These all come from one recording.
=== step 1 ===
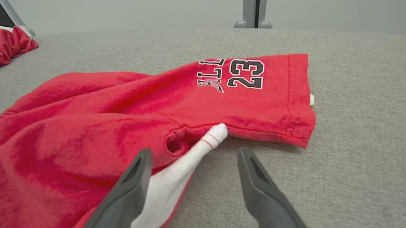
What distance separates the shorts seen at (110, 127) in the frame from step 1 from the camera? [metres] 0.123 m
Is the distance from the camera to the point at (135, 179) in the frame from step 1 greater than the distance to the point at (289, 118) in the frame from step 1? nope
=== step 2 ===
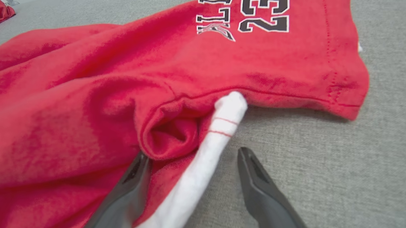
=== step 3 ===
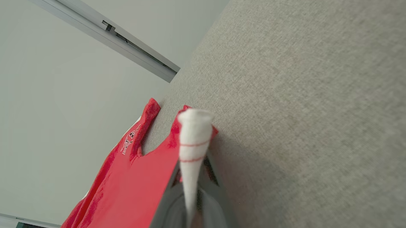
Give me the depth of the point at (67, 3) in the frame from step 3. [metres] 0.540 m
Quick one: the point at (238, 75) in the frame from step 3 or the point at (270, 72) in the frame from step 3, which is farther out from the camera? the point at (238, 75) in the frame from step 3
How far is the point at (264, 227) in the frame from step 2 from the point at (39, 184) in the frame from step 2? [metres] 0.097 m
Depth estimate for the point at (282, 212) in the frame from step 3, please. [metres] 0.100 m
